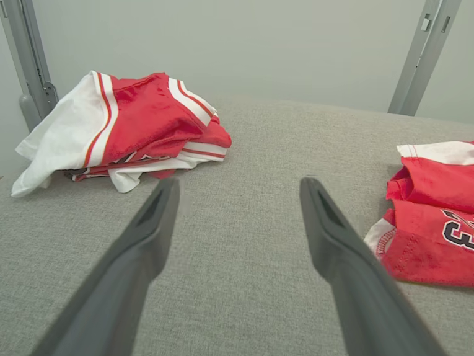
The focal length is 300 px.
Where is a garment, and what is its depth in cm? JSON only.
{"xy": [129, 126], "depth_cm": 28.0}
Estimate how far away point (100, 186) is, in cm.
29.1
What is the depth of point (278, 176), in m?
0.312
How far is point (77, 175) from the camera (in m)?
0.295
